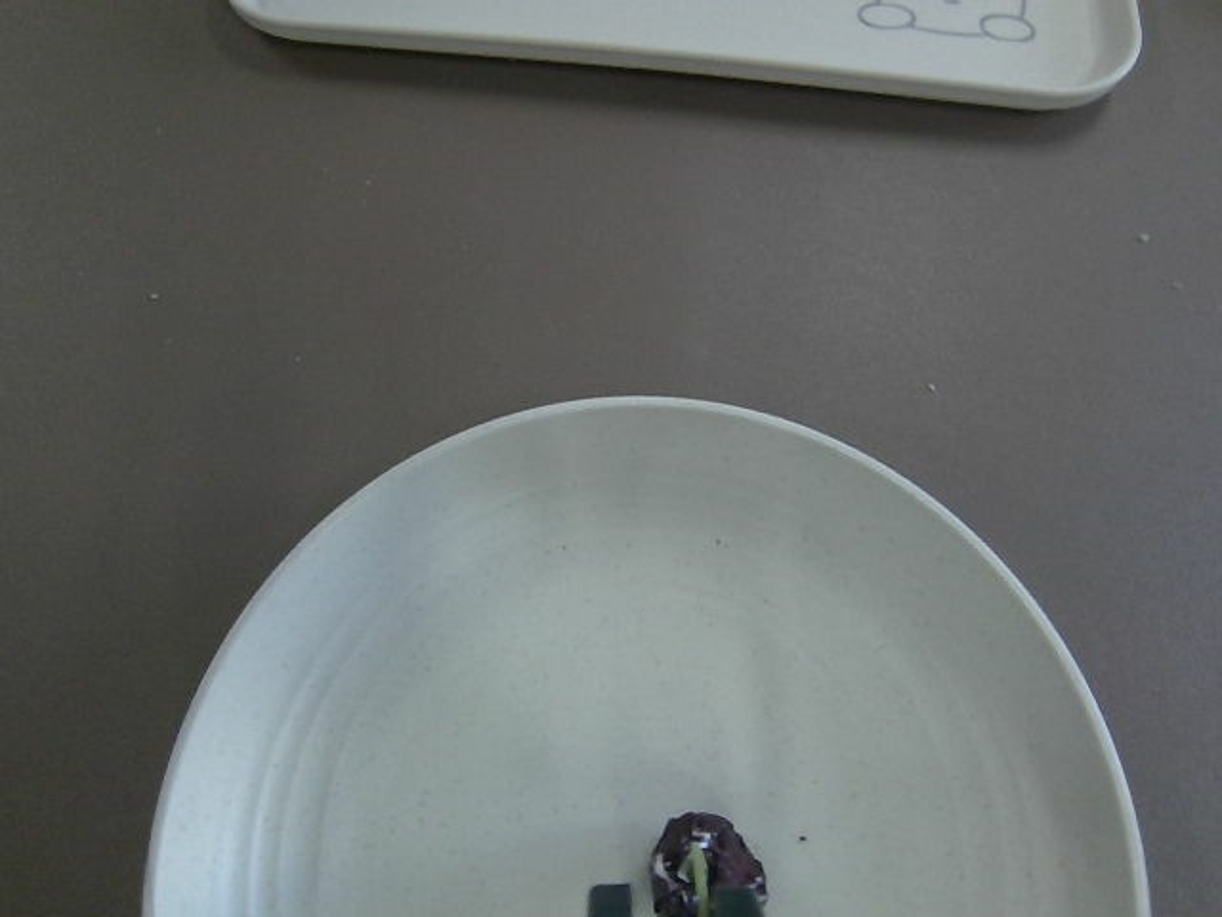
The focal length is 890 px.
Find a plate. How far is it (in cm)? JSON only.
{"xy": [600, 619], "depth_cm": 21.8}
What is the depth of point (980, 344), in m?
0.255
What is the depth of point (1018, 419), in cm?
24.6
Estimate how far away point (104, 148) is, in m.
0.277
